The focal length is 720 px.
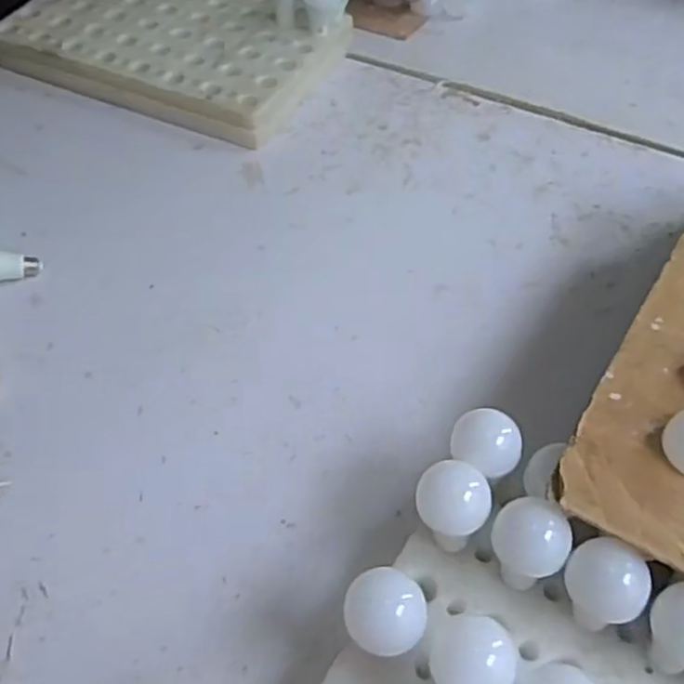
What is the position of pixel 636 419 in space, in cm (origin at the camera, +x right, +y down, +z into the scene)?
(26.5, 7.0, 65.0)

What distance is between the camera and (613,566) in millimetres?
591

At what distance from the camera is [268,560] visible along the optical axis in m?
0.753

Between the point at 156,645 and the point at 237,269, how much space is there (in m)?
0.521

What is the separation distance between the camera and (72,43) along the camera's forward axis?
1.264m

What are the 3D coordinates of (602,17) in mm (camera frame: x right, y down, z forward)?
(551, -687, 1529)

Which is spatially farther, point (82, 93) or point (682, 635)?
point (82, 93)

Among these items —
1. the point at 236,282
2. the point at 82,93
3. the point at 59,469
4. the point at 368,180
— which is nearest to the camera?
the point at 59,469

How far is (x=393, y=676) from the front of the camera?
24.56 inches

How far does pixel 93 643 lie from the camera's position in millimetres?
696

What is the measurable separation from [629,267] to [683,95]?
0.505 metres

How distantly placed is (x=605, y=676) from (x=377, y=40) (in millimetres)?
1178

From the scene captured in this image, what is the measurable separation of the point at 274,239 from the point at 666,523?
0.673m

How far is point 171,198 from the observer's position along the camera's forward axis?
1.127m

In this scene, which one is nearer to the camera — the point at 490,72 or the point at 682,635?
the point at 682,635

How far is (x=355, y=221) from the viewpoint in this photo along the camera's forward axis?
109.0 centimetres

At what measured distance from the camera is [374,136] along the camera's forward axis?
121.1 cm

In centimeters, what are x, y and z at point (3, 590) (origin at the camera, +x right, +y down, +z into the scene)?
(-33.8, 24.8, 72.2)

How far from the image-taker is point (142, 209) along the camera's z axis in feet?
3.632

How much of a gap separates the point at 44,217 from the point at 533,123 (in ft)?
2.662

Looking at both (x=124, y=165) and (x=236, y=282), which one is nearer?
(x=236, y=282)

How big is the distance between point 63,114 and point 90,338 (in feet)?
1.825

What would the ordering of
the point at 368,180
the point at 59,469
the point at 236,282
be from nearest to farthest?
the point at 59,469 → the point at 236,282 → the point at 368,180
